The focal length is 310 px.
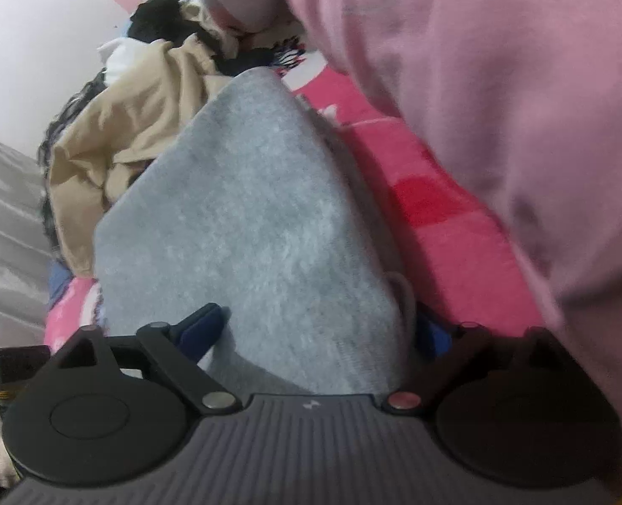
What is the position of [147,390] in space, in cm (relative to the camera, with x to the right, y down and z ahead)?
(-3.4, 2.9, 5.5)

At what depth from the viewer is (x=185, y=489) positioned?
3.4cm

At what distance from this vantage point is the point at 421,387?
6.1 centimetres

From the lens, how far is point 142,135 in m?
0.33

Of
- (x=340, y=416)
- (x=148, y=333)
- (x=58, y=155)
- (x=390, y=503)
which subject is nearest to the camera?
(x=390, y=503)

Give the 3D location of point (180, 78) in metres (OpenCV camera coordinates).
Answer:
(-0.157, -0.209, 0.316)

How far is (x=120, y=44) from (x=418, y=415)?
60.8 centimetres

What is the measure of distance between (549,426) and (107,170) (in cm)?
46.9

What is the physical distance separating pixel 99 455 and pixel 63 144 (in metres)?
0.47

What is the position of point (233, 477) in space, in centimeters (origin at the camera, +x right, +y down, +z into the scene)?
(-1.2, 3.4, 3.8)

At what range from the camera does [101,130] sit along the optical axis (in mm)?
336

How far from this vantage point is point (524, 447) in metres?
0.04

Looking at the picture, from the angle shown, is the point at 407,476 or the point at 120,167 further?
the point at 120,167

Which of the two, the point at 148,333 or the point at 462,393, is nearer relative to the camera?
the point at 462,393

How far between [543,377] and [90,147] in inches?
19.86

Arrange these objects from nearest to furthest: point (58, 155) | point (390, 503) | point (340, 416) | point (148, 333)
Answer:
1. point (390, 503)
2. point (340, 416)
3. point (148, 333)
4. point (58, 155)

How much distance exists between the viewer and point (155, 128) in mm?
321

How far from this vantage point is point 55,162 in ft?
1.10

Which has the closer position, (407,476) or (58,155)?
(407,476)

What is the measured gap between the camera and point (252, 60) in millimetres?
323

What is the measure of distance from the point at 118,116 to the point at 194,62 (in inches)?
4.76

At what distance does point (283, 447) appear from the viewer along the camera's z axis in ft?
0.15

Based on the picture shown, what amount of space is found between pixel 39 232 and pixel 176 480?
1.69 metres
